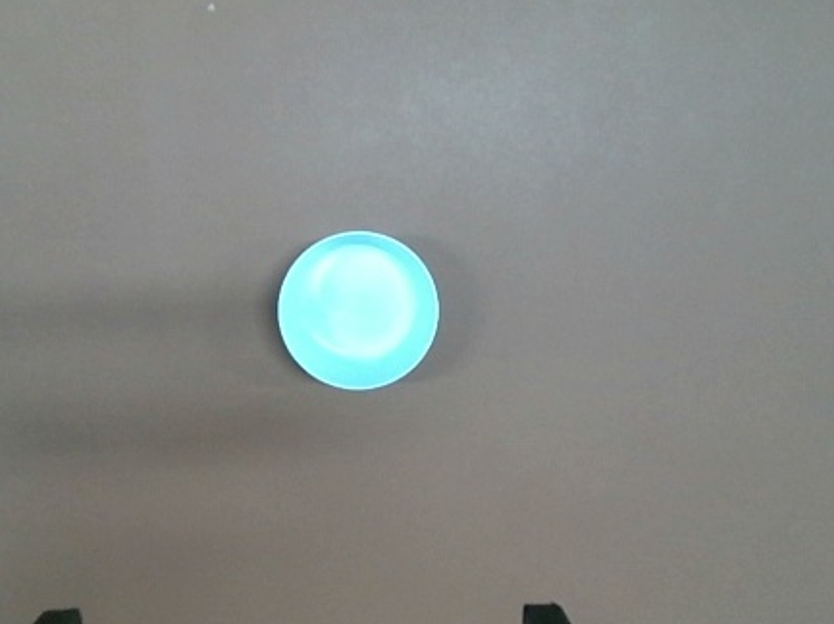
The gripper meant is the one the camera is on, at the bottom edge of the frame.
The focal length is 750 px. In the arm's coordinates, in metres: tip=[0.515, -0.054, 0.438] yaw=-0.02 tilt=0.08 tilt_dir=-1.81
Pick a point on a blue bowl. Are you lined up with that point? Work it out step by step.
Blue bowl: at (359, 297)
Going straight down, the gripper lands at: (343, 317)
Offset right in the picture ≈ 0.012 m
Offset up in the picture ≈ 0.015 m
Picture right, in the arm's axes = (cos(yaw), sin(yaw)) = (cos(-0.02), sin(-0.02)) = (1.000, -0.020)
Picture up, in the arm's axes = (-sin(yaw), cos(yaw)) = (0.020, 1.000)
Move = offset right · picture right + offset up · picture up = 0.012 · (1.000, -0.020) + 0.015 · (0.020, 1.000) = (0.012, 0.015) m
Target = tip + move = (0.515, -0.054) + (0.012, 0.015) = (0.527, -0.039) m
Distance to move = √(0.012² + 0.015²) = 0.019 m
Lined up (within 0.02 m)? 0.019 < 0.02, so yes
